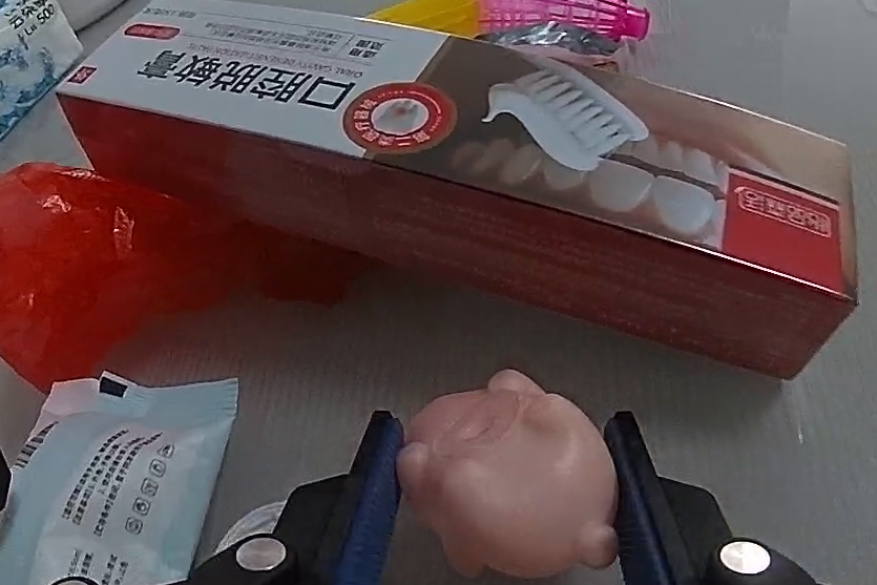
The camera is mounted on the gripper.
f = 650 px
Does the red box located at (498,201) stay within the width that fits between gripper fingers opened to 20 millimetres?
no

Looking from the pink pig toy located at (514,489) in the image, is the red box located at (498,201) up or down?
up

